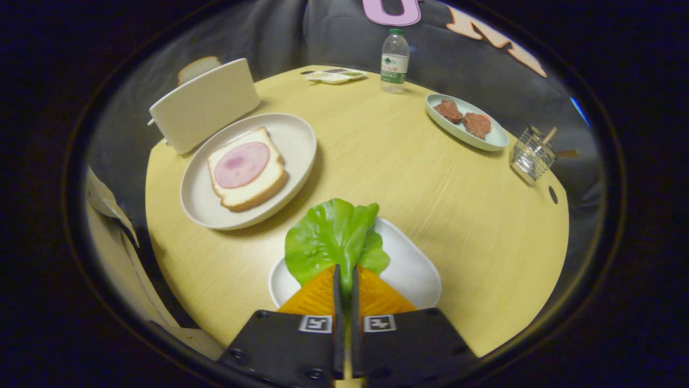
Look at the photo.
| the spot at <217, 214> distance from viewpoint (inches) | 6.7 |
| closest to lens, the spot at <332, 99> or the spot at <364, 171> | spot at <364, 171> |
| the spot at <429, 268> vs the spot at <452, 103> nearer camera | spot at <429, 268> |
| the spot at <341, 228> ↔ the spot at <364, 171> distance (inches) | 4.3 |
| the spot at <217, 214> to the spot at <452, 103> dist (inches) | 20.2 |
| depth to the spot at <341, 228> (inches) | 5.8 |
